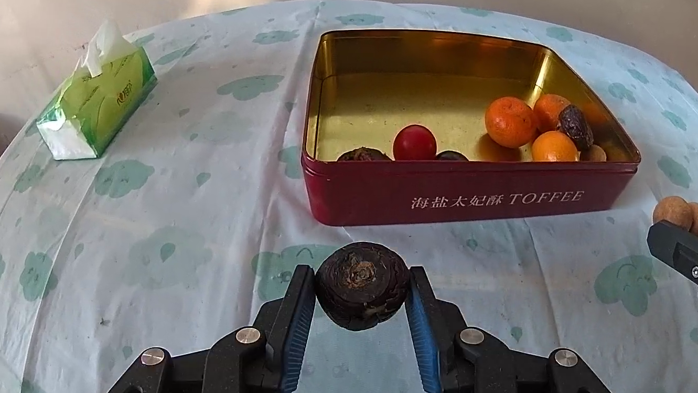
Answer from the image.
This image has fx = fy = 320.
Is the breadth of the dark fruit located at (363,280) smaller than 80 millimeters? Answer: yes
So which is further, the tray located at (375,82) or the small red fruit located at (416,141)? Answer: the tray
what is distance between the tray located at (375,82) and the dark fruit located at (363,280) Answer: 232 millimeters
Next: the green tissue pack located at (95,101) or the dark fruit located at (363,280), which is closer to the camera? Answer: the dark fruit
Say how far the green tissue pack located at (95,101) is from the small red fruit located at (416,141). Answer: 297 millimeters
